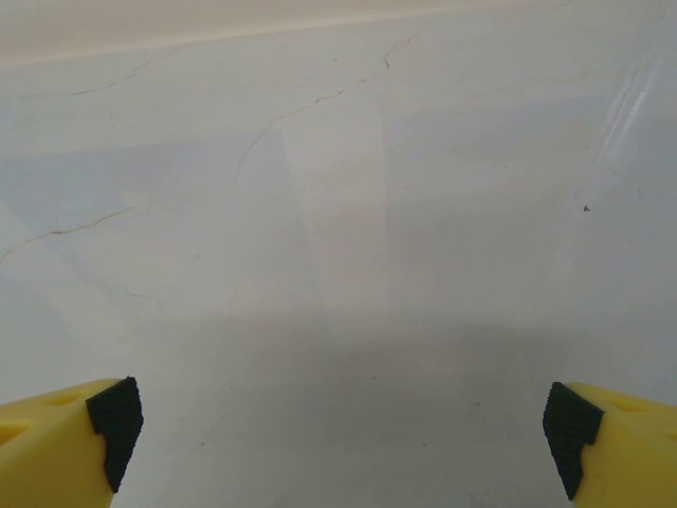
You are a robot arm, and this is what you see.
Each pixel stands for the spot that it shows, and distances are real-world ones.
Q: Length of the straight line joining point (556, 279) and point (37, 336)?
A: Straight line: 245 mm.
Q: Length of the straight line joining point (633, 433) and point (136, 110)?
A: Straight line: 354 mm.
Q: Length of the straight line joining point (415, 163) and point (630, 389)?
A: Straight line: 153 mm.
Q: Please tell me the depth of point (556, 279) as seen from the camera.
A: It's about 186 mm away.
